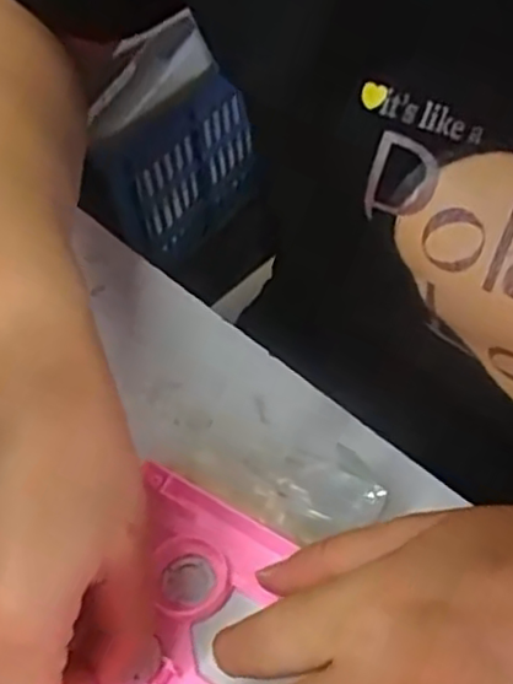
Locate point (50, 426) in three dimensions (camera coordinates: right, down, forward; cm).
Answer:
(-5.7, 2.4, 21.5)

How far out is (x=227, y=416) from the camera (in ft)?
1.19

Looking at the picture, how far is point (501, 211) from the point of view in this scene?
0.23m

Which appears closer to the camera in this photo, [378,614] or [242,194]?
[378,614]

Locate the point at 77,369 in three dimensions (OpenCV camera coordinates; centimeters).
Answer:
(-5.2, 0.9, 22.9)

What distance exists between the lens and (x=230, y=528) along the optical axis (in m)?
0.29

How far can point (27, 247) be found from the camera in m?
0.25

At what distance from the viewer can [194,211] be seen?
1.10m

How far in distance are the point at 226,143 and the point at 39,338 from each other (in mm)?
924

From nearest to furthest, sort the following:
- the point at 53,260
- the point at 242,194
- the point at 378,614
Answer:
the point at 378,614
the point at 53,260
the point at 242,194

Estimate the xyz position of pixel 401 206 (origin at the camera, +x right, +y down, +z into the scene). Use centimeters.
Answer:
(4.3, -3.9, 24.0)

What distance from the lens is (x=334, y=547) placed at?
0.25 metres

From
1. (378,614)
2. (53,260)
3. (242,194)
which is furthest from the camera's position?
(242,194)

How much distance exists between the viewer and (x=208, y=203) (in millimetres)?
1131

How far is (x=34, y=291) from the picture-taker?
0.24 metres

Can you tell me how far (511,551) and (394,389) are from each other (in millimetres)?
169

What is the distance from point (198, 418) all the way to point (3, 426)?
6.18 inches

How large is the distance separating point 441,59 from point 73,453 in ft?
0.49

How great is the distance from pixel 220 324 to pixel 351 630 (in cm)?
21.5

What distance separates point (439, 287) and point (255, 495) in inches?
4.09

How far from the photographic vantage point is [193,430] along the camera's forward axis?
360mm

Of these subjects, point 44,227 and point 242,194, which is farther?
point 242,194
